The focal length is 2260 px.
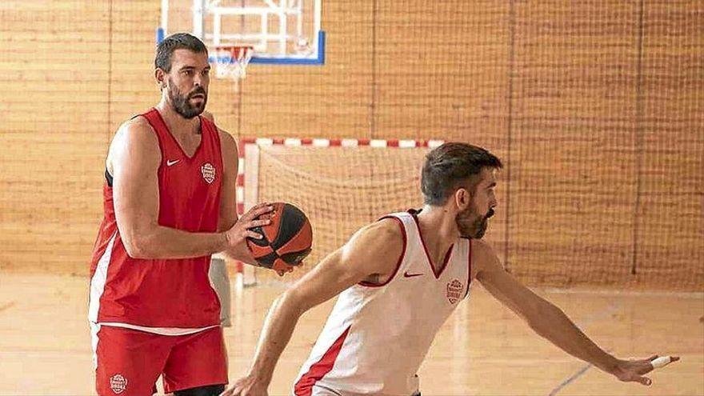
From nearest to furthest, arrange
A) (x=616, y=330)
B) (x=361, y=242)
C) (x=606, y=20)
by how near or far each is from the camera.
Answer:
(x=361, y=242)
(x=616, y=330)
(x=606, y=20)

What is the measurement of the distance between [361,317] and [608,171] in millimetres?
17428

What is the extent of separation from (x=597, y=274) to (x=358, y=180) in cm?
277

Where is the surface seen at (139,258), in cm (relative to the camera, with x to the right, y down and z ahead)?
(-74, 21, 785)

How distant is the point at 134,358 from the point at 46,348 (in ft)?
27.8

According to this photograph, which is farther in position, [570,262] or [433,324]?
[570,262]

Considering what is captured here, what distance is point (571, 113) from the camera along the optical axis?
2431 cm

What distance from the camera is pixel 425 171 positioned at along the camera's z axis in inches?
287

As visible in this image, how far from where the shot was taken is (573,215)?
958 inches

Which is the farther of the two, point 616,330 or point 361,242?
point 616,330

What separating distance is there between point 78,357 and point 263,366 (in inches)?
358

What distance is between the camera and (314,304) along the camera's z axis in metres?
6.81

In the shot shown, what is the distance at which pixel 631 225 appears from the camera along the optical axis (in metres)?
24.3

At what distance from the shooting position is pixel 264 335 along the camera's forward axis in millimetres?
6725

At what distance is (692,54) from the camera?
78.9ft

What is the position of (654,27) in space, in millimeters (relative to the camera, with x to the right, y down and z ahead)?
(3216, -1810, 24024)

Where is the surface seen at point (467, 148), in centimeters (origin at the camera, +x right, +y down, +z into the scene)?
(37, -16, 718)

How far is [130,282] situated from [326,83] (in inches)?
648

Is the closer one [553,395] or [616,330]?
[553,395]

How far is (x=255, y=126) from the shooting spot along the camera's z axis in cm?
2451

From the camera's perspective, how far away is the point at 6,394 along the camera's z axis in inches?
524

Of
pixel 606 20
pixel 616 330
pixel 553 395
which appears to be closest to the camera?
pixel 553 395

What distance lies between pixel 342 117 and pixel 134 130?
1675 centimetres
